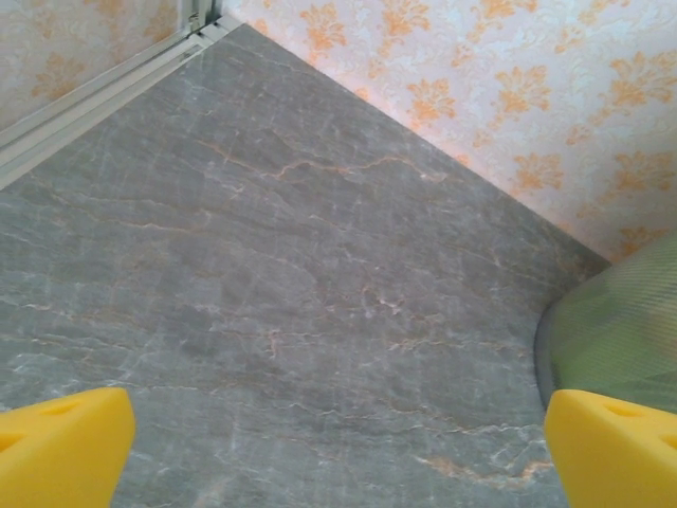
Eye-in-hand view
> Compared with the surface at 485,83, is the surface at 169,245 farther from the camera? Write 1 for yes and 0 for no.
0
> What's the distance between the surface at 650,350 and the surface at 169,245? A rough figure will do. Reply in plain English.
The surface at 169,245 lies at a distance from the surface at 650,350 of about 348 millimeters.
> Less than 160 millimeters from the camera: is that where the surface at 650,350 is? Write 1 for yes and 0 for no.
0
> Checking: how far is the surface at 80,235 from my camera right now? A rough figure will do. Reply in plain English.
In this image, the depth of the surface at 80,235 is roughly 299 millimeters.
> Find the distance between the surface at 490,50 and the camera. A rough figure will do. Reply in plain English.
The surface at 490,50 has a depth from the camera of 394 millimeters.
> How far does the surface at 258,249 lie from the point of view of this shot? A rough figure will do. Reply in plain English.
Along the camera's viewing axis, the surface at 258,249 is 340 millimeters out.
